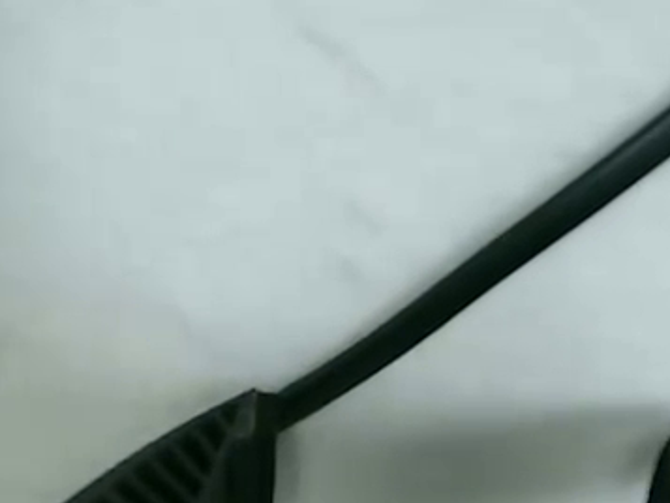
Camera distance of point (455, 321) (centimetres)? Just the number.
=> 13.2
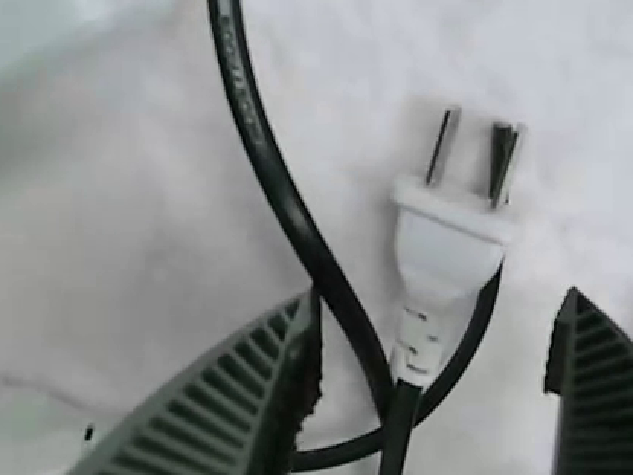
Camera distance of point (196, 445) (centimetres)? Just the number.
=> 9.3
